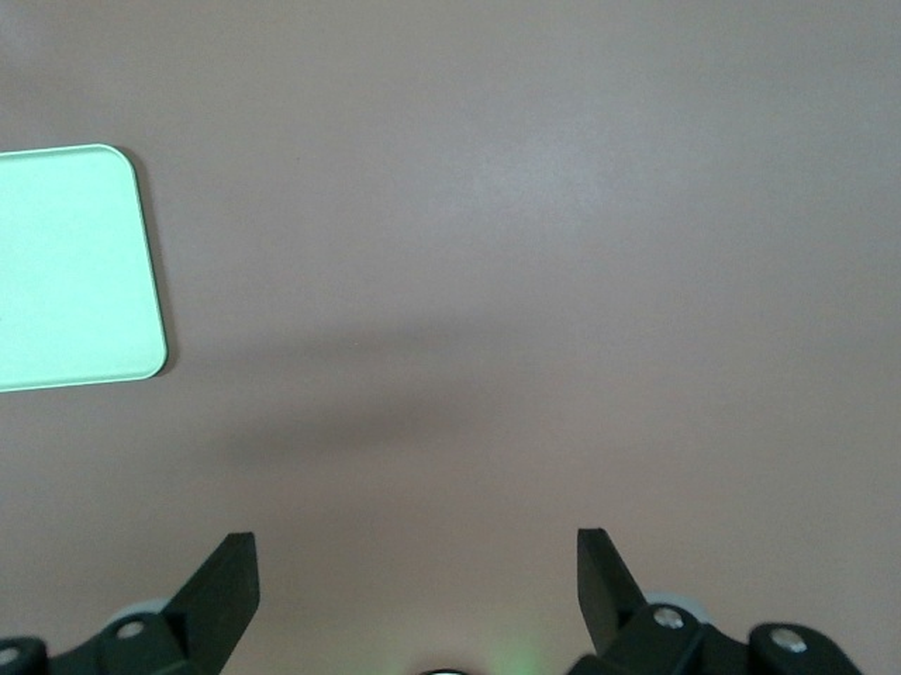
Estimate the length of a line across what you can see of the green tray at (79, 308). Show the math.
Real span ≈ 26.7 cm
Edge pixels: (63, 149), (84, 382)
Span in the image = √((84 - 63)² + (382 - 149)²) = 234 px
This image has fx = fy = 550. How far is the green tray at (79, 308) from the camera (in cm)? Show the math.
Depth = focal length × real span / span in the image = 550 × 26.7 / 234 = 62.8 cm
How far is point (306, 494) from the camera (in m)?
0.664
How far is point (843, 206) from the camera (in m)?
0.592
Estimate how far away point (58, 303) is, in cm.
62.7
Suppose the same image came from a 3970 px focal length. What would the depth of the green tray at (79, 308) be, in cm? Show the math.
Depth = focal length × real span / span in the image = 3970 × 26.7 / 234 = 453.0 cm
